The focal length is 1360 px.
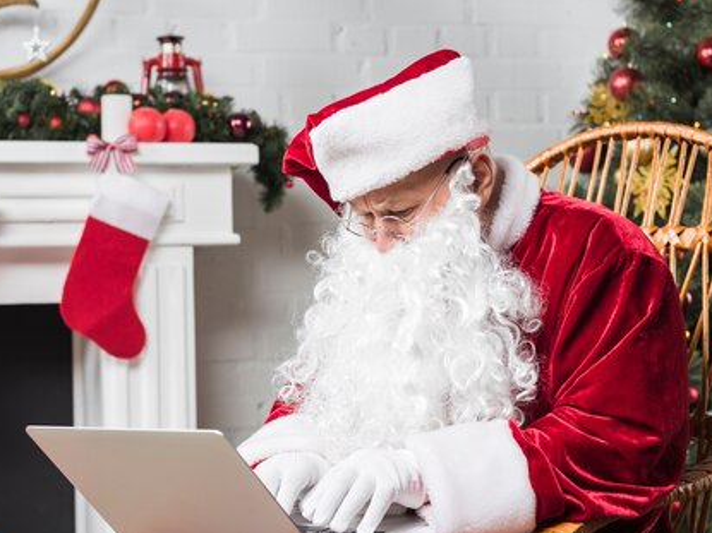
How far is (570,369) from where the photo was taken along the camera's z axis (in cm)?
154

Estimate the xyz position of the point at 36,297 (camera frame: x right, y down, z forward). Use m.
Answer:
(-0.66, 0.06, 2.79)

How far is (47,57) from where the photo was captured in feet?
9.56

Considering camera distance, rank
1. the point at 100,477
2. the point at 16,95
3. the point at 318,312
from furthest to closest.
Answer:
the point at 16,95 > the point at 318,312 > the point at 100,477

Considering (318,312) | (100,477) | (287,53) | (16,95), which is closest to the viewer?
(100,477)

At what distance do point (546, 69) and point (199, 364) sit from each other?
1.11 metres

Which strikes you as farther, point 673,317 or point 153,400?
point 153,400

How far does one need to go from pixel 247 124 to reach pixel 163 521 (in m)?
1.49

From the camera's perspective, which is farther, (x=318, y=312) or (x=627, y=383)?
(x=318, y=312)

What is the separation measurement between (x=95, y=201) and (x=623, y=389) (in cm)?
149

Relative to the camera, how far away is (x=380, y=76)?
3.21m

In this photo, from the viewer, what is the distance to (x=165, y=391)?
9.27 feet

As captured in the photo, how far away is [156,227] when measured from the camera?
2.76 meters

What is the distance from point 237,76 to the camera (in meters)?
3.12

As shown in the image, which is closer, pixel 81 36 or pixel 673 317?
pixel 673 317

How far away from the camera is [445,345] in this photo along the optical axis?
65.2 inches

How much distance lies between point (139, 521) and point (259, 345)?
1.71m

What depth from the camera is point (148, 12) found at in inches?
120

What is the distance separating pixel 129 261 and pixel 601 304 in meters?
1.41

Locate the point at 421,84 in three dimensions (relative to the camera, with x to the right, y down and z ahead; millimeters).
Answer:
(78, -219, 1641)

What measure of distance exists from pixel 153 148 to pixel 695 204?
1.08 meters

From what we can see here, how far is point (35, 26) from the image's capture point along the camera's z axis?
2.96 meters

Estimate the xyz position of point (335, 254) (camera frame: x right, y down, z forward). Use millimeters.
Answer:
(-29, -17, 1899)
